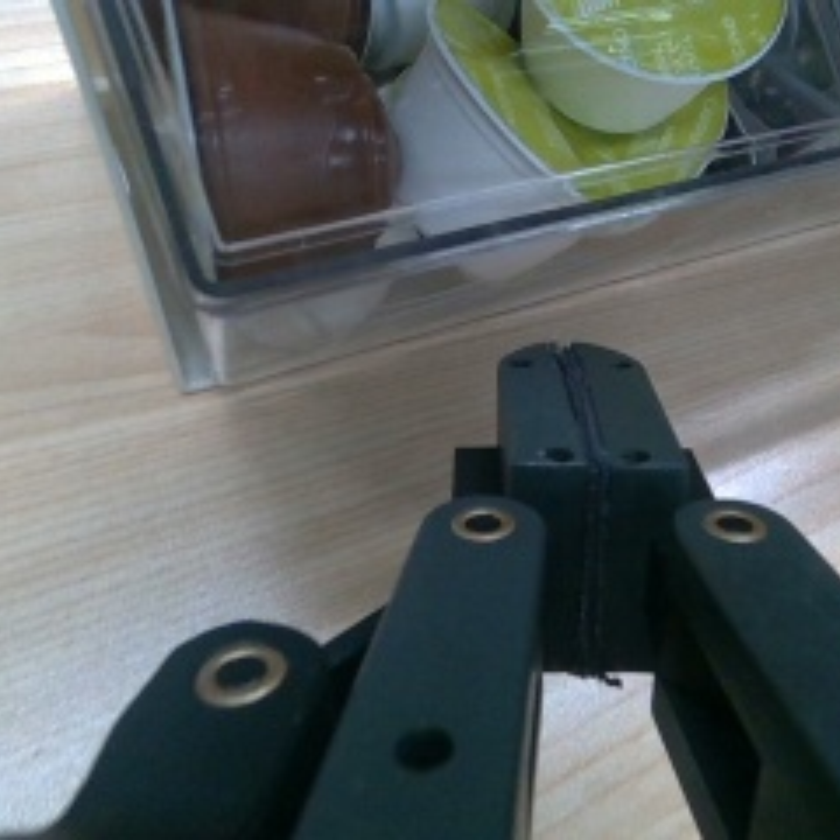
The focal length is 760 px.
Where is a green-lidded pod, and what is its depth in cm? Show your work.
Pixel: (649, 54)
Opposite edges: (526, 66), (750, 66)
Apparent span = 750 - 526 = 224 px
Actual span ≈ 4.1 cm
Distance = focal length * actual span / apparent span = 760 * 4.1 / 224 = 13.9 cm
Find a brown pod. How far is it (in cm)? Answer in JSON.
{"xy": [281, 120], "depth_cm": 11.3}
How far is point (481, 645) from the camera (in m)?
0.06
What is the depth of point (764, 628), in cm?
6.3
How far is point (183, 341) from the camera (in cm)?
16.8
